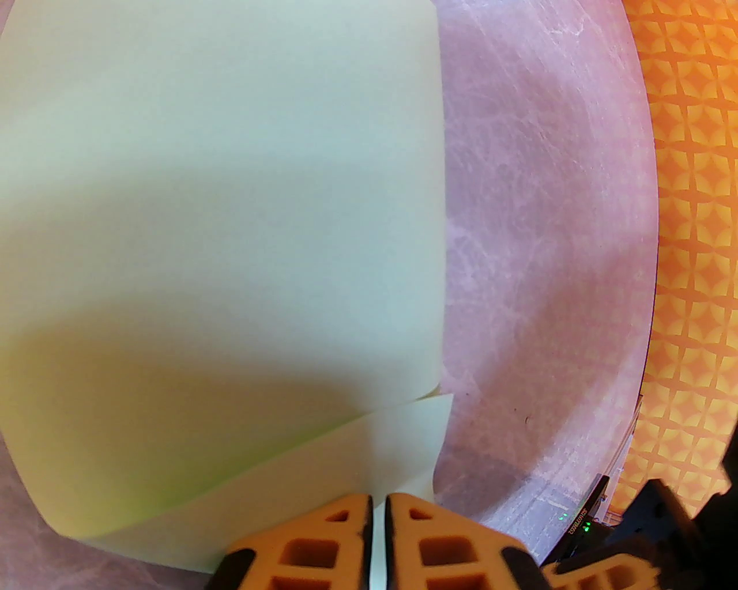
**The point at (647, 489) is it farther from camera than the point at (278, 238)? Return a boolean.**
True

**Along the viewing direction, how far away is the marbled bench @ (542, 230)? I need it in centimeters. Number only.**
13.1

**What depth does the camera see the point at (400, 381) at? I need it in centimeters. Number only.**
10.4

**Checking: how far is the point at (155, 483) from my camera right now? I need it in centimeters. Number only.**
6.3

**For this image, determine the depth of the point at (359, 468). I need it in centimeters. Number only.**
10.1

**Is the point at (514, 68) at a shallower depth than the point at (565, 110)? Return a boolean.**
True

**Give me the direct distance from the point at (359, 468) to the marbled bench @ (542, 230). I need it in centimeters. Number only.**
10.4

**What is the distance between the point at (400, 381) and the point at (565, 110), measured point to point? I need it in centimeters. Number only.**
14.0

